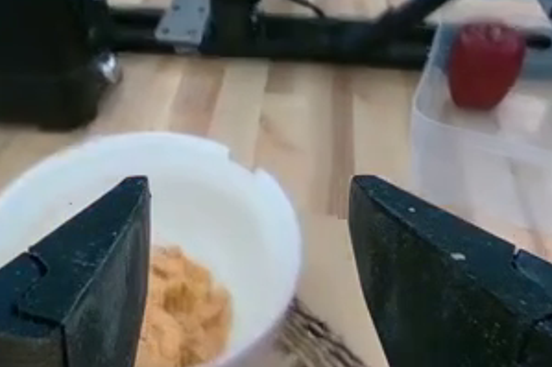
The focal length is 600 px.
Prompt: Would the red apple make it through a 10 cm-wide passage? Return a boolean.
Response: true

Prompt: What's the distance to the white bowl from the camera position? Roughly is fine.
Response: approximately 40 cm

